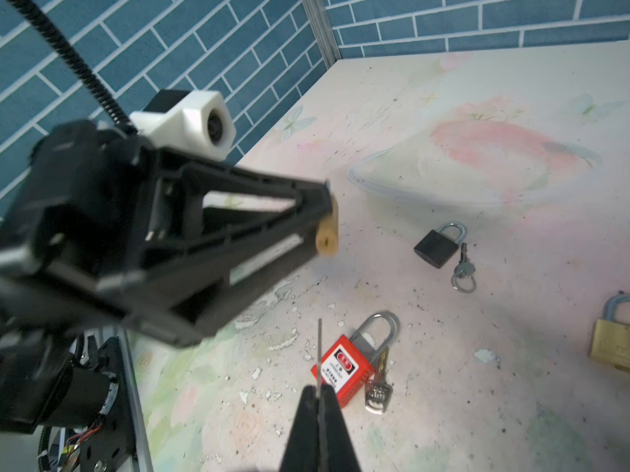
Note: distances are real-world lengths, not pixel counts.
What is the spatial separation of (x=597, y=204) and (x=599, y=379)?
0.15 metres

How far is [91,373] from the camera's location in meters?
0.35

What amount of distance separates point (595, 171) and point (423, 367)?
242mm

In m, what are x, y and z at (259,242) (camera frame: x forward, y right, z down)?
(0.112, -0.023, 0.003)

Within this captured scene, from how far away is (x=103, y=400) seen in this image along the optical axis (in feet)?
1.13

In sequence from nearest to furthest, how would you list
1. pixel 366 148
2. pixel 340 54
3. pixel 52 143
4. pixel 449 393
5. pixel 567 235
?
pixel 52 143, pixel 449 393, pixel 567 235, pixel 366 148, pixel 340 54

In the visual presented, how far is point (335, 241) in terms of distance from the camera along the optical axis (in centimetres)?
13.6

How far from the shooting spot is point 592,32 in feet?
1.21

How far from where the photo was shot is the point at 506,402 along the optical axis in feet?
0.62

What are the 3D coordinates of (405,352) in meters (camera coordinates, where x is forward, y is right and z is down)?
(0.238, 0.082, 0.100)

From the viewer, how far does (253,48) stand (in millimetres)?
616

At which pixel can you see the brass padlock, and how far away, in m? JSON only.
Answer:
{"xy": [327, 233], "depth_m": 0.134}

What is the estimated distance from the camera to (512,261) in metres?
0.24

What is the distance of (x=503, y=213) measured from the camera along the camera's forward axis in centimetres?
27.3

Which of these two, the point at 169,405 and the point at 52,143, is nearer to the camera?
the point at 52,143

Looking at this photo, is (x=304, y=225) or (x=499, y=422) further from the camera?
(x=499, y=422)

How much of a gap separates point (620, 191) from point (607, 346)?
143mm

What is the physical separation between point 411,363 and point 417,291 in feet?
0.21
